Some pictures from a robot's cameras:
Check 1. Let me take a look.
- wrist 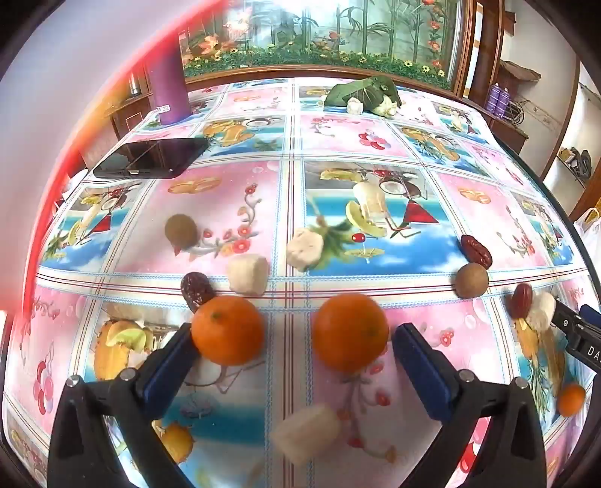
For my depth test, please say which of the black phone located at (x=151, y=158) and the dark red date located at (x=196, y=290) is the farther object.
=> black phone
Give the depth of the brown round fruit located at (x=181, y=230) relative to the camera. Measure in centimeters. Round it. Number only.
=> 16
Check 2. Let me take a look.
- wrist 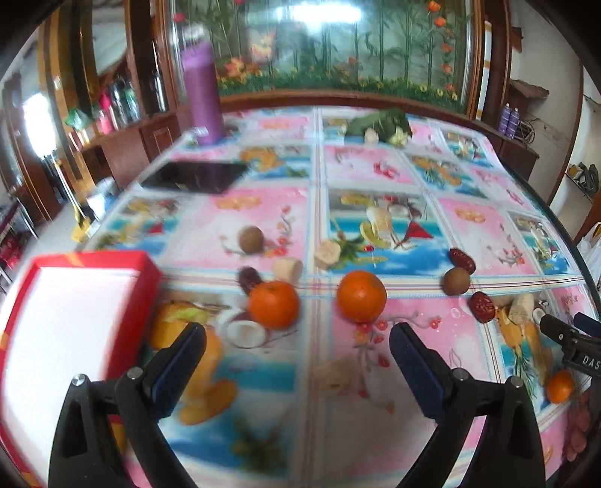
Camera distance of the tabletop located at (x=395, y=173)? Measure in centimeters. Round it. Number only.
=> 29
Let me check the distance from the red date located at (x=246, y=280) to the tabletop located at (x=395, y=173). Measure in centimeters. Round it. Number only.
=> 26
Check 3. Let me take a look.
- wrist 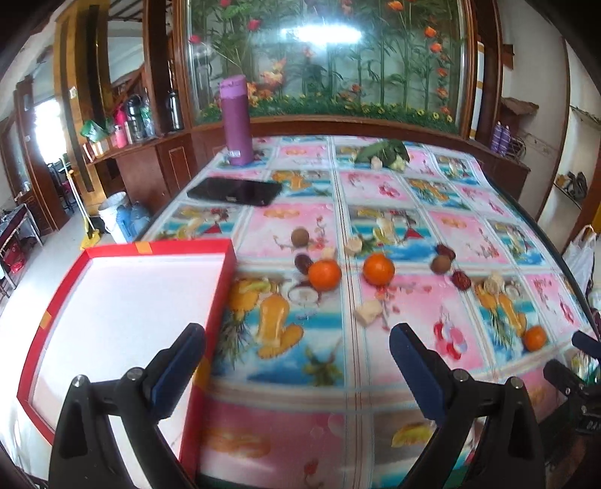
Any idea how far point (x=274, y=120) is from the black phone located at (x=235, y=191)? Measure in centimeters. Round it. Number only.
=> 101
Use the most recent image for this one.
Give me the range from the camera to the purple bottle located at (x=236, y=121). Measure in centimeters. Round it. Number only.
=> 44
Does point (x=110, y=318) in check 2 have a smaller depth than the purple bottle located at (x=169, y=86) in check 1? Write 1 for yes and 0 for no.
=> 1
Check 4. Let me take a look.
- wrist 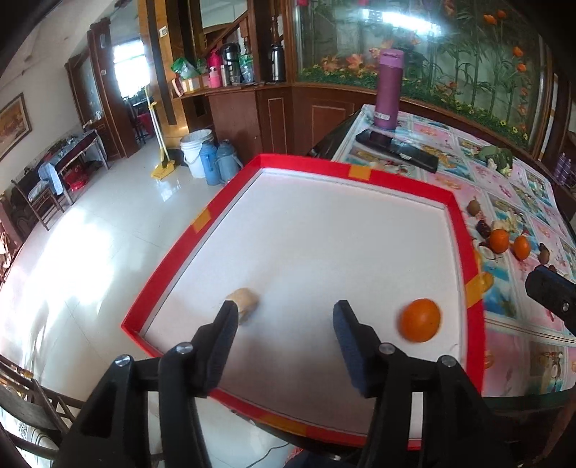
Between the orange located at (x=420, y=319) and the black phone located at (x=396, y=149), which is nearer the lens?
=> orange
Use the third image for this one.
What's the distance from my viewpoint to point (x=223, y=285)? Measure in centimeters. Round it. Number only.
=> 20
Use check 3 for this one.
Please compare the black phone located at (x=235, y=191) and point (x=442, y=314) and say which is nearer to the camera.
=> point (x=442, y=314)
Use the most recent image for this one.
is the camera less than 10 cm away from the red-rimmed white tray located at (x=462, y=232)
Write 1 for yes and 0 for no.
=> 0
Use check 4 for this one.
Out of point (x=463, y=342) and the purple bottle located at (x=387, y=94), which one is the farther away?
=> purple bottle located at (x=387, y=94)
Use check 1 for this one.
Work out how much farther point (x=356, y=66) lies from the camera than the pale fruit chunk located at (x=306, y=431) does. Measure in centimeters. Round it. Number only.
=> 76
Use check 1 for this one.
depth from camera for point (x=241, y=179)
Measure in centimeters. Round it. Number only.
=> 19
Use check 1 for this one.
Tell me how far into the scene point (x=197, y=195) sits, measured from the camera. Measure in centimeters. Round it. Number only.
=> 18
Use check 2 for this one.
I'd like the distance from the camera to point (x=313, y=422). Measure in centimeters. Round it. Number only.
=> 11
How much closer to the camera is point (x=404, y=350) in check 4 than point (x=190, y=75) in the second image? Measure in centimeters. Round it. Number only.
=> 16
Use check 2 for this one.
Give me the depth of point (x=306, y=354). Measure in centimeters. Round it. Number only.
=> 14
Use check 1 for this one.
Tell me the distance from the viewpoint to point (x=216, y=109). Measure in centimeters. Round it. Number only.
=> 34
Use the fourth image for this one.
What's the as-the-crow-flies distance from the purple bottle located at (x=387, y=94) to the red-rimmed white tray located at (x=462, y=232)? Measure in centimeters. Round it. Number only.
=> 42
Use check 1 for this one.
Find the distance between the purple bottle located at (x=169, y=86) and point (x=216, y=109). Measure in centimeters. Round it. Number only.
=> 10
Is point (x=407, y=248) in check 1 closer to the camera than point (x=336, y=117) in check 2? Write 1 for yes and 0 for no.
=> 1
